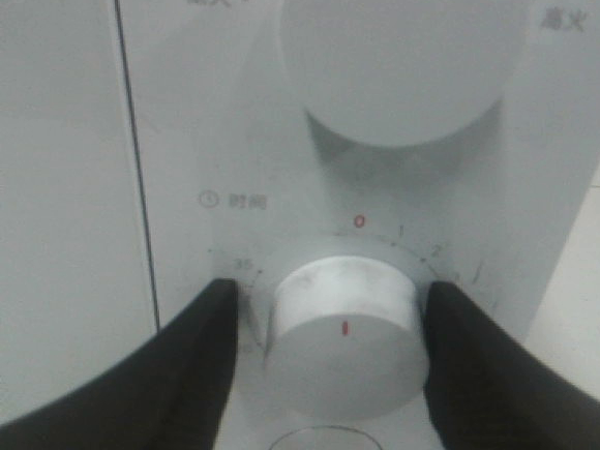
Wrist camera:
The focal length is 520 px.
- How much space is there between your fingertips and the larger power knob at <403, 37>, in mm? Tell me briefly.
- The gap is 70 millimeters.
